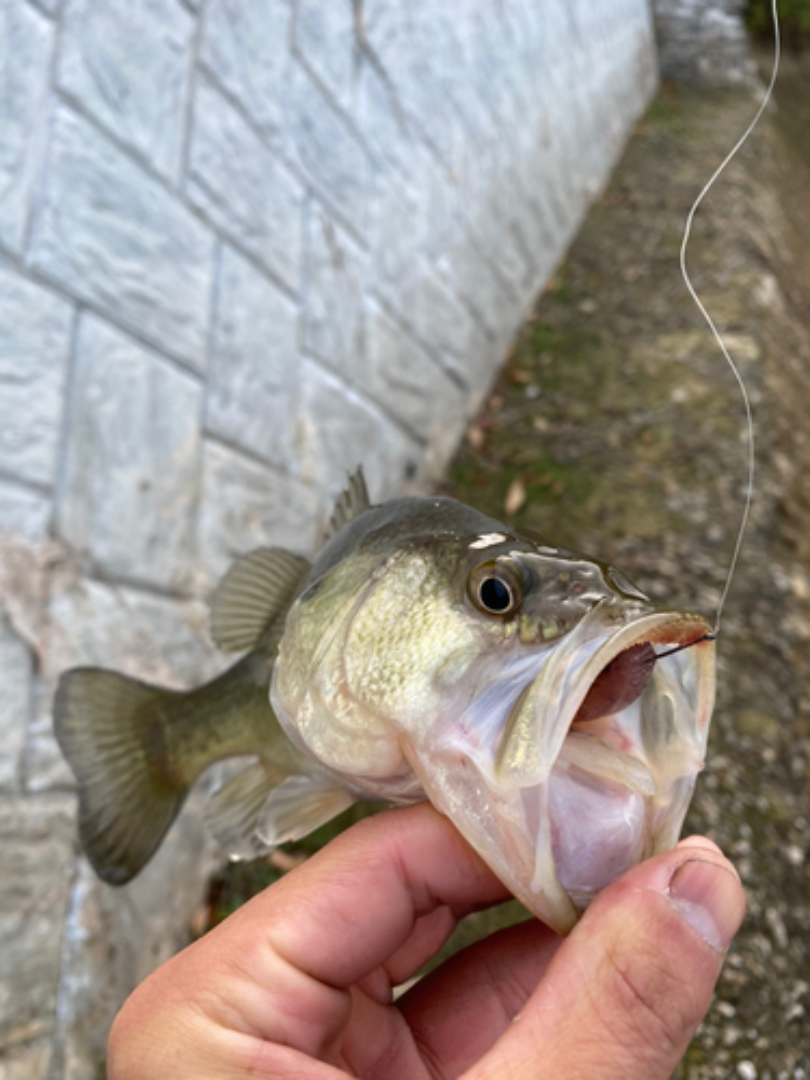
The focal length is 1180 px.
(1) Say how far the gray stone block seen at (130, 459) is from the spot at pixel (767, 880). In meters, please. Reply in plain English.
Solution: The estimated distance from the spot at pixel (767, 880) to the gray stone block seen at (130, 459) is 0.99m.
(2) Say how far the spot at pixel (65, 653) is from the spot at pixel (39, 22). In meters, please. Reply in plain English.
Solution: The estimated distance from the spot at pixel (39, 22) to the spot at pixel (65, 653) is 0.63m.
(3) Tell me the distance from the viewpoint to the gray stone block seen at (130, 459). In meters, please. Reply in plain English.
Solution: The camera sees the gray stone block seen at (130, 459) at a depth of 1.32m.
